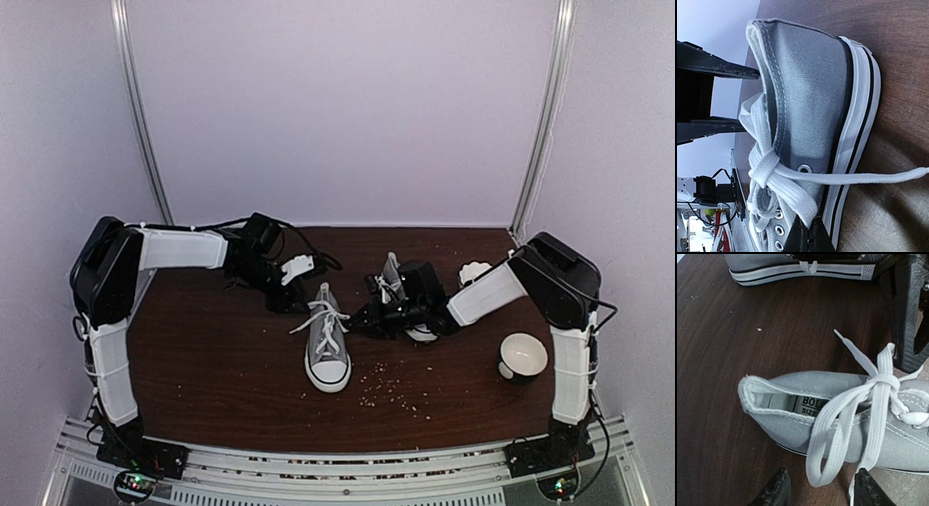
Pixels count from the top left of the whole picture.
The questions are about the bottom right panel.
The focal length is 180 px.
[INFO] gripper line to the knot at x=884, y=380, vertical (wrist cam): Up: 0.049 m
[INFO] the knot at x=884, y=380 approach depth from the jaw tips: 0.028 m
[INFO] lateral correction for the knot at x=884, y=380: Right: 0.036 m
